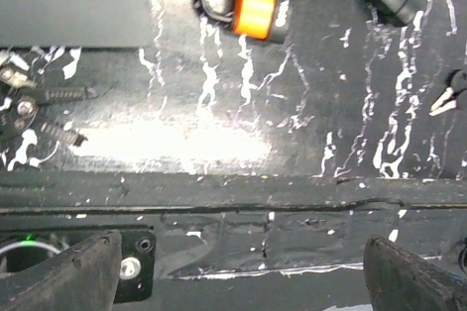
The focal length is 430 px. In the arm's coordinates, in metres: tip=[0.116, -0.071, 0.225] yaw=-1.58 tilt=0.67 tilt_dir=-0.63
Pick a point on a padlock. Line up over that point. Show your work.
Padlock: pixel (256, 19)
Spot straight below the gripper: (127, 125)
Gap right in the image ≈ 0.099 m
Gap up in the image ≈ 0.078 m
Image right, in the arm's axes = (cos(yaw), sin(yaw)) = (cos(-1.58), sin(-1.58)) = (-0.009, -1.000)
Image up, in the arm's axes = (-sin(yaw), cos(yaw)) = (1.000, -0.009)
Move = gap right × image right + gap up × image up = 0.099 × (-0.009, -1.000) + 0.078 × (1.000, -0.009) = (0.077, -0.100) m
Goal = tip + move = (0.116, -0.071) + (0.077, -0.100) = (0.193, -0.171) m
Distance to move = √(0.077² + (-0.100)²) = 0.126 m
Lined up already (within 0.02 m)? 0.126 ≥ 0.02, so no
